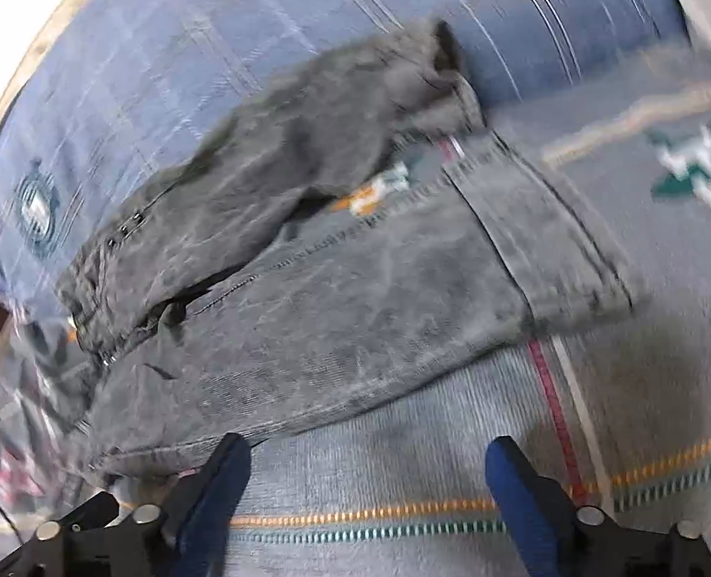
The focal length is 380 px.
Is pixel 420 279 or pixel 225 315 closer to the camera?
pixel 420 279

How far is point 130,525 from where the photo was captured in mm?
61

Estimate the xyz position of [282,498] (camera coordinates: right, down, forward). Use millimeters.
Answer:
(-40, 110, 174)

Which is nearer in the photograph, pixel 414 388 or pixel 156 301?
pixel 414 388

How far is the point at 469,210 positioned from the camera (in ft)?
0.75

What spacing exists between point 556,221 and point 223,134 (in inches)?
13.40

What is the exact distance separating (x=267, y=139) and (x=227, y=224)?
112 millimetres

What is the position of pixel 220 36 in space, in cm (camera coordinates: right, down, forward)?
(-14.3, -27.6, 31.9)

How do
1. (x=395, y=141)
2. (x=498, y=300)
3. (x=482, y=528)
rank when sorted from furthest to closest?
(x=395, y=141)
(x=498, y=300)
(x=482, y=528)

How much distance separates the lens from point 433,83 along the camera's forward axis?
29.2cm

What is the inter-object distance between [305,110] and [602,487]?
0.39 metres

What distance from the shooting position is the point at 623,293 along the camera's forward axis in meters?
0.14

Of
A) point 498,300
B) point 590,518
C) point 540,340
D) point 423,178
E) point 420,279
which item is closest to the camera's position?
point 590,518

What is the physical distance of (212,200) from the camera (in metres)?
0.41

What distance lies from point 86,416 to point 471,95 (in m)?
0.60

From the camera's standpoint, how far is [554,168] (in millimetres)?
207

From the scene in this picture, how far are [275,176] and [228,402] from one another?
255mm

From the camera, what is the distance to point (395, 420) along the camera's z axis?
0.17 meters

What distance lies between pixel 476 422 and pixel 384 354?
0.06 m

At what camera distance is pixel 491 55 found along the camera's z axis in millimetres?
310

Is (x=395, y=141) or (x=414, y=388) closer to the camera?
(x=414, y=388)

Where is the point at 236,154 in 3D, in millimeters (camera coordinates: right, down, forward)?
(-130, -150, 381)

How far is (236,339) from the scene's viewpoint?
27.9cm
